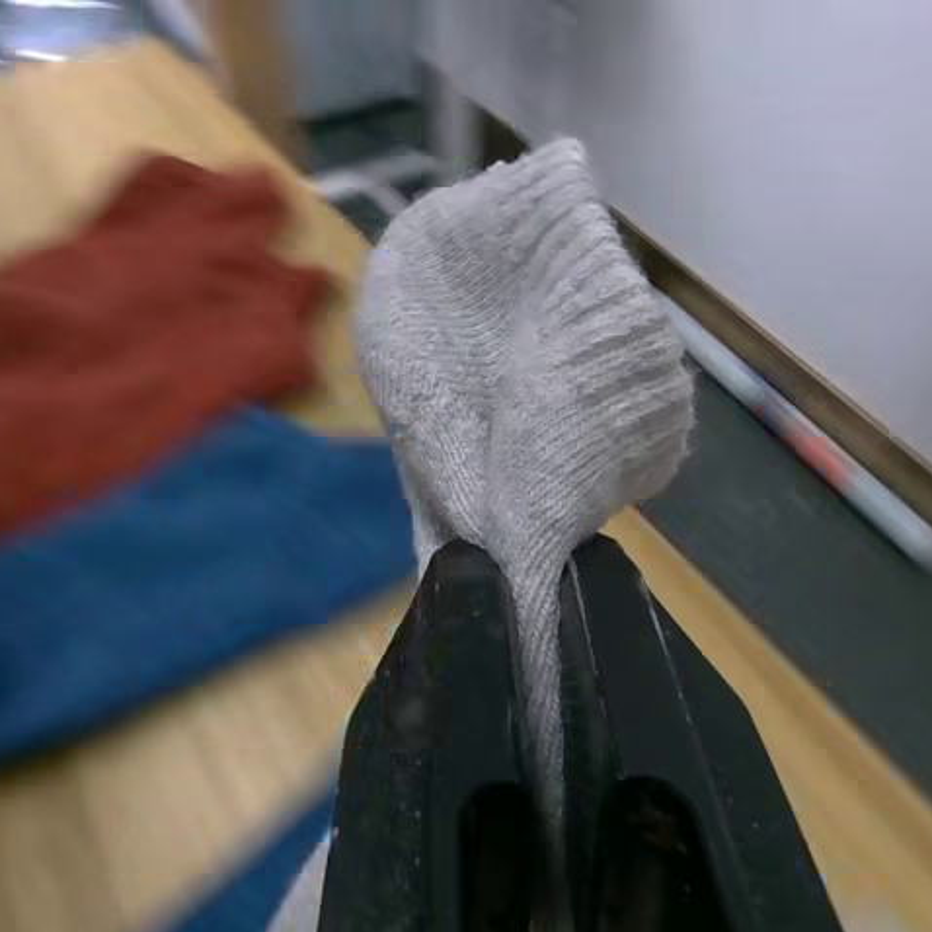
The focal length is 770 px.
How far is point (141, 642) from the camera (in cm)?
21.7
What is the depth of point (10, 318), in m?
0.31
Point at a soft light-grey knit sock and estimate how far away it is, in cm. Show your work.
Position in the image: (519, 349)
Edges: (417, 530), (685, 447)
Span in pixels = √((685 − 417)² + (530 − 447)²) = 281 px
Actual span ≈ 3.4 cm
Distance from the camera = focal length × actual span / span in pixels = 770 × 3.4 / 281 = 9.3 cm
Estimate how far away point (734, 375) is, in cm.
112.9
